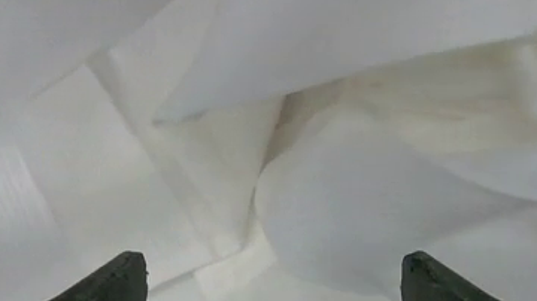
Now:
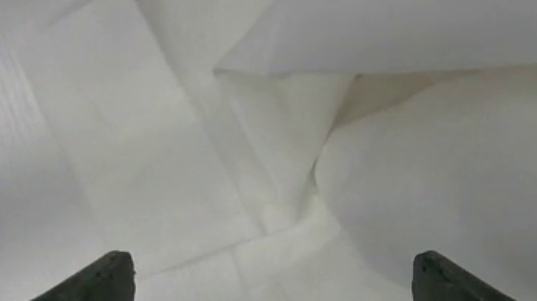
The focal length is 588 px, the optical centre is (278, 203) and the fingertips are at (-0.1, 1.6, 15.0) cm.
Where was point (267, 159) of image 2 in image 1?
[212, 194]
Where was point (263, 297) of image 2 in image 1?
out of view
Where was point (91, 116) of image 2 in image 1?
[69, 172]
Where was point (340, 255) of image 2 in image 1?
[283, 272]
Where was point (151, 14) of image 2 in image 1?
[109, 84]
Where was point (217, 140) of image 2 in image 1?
[169, 182]
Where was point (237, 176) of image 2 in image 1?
[190, 210]
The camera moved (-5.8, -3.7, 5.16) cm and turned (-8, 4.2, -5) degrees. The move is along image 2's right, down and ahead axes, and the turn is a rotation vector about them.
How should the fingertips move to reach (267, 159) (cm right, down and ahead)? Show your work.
Same point in image 1: (212, 194)
Lens distortion: small
With the camera's turn undone = (212, 194) rotated by (8, -4.2, 5) degrees = (171, 103)
Shift in x = 171 - 267 = -96 px
Pixels from centre = 171 - 278 = -107 px
Depth = (focal length * move right - pixels from centre * move ahead) / shift = (588 * (-5.8) - (-107) * 5.16) / (-96) = (-3410.4 - (-552.12)) / (-96) = -2858.28 / (-96) = 29.8 cm
Right of the camera = (x - centre x) * depth / focal length = (267 - 278) * 29.8 / 588 = -0.6 cm
Down from the camera = (y - centre y) * depth / focal length = (159 - 203) * 29.8 / 588 = -2.2 cm
Offset = (right, down, depth) - fingertips = (-0.6, -2.2, 29.8) - (-0.1, 1.6, 15.0) = (-0.5, -3.8, 14.8) cm
If I closed now, would that point be between the fingertips? no
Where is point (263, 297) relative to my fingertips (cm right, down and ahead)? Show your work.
Same point in image 1: out of view, so can't triangulate
Depth ~ 32.5 cm
Right of the camera = (x - centre x) * depth / focal length = (263 - 278) * 32.5 / 588 = -0.8 cm
Down from the camera = (y - centre y) * depth / focal length = (297 - 203) * 32.5 / 588 = 5.2 cm
Offset = (right, down, depth) - fingertips = (-0.8, 5.2, 32.5) - (-0.1, 1.6, 15.0) = (-0.7, 3.6, 17.5) cm
If I closed now, would that point be between the fingertips? no
